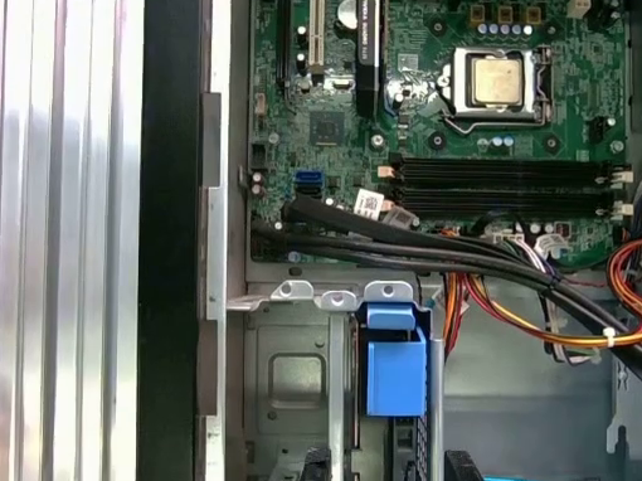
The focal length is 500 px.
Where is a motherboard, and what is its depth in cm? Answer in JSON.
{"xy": [431, 96], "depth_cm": 32.0}
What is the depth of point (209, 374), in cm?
16.4
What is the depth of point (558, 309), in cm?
27.3
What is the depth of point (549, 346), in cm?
27.7
